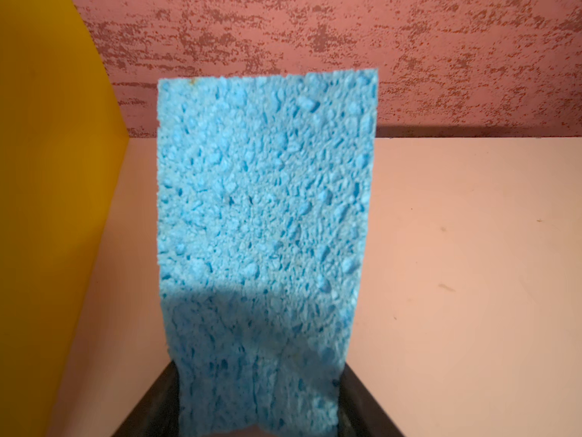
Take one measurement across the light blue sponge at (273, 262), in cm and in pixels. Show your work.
Actual size ≈ 5.9 cm
Opposite edges: (158, 261), (362, 263)
Size in the image = √((362 − 158)² + (263 − 261)²) = 204 px
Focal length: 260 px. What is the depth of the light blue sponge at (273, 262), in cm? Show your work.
Depth = focal length × actual size / size in the image = 260 × 5.9 / 204 = 7.5 cm
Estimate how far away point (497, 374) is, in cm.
11.6
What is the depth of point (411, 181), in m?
0.189
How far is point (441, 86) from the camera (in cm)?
32.0
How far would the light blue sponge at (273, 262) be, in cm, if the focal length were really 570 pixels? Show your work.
Depth = focal length × actual size / size in the image = 570 × 5.9 / 204 = 16.5 cm
